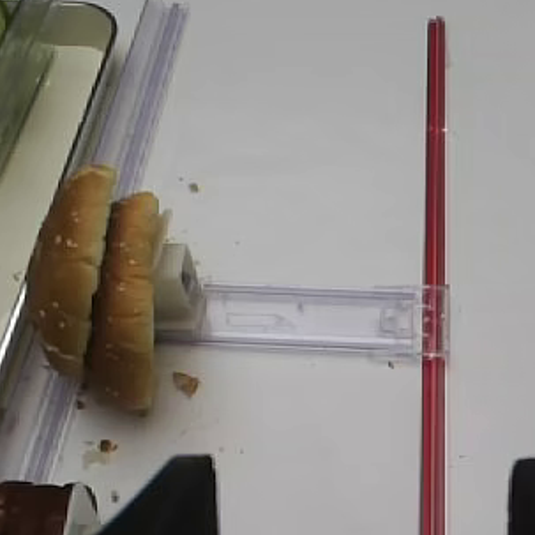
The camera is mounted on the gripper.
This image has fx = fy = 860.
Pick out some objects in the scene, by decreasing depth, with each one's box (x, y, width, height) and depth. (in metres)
clear plastic rail: [155, 283, 292, 77]; 0.405 m
bread bun: [87, 192, 79, 221]; 0.334 m
bread bun: [26, 164, 91, 216]; 0.315 m

